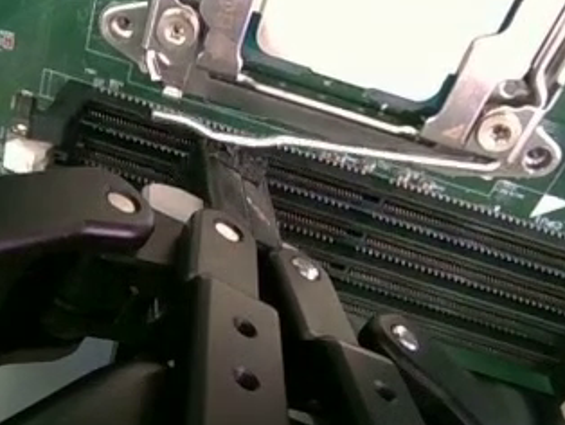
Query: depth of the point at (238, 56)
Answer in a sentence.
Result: The picture puts the point at (238, 56) at a depth of 147 mm.
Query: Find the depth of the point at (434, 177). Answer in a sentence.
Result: The depth of the point at (434, 177) is 168 mm.
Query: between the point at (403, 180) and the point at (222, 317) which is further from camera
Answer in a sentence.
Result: Looking at the point at (403, 180) and the point at (222, 317), the one further back is the point at (403, 180).
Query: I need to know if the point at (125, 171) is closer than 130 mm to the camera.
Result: No
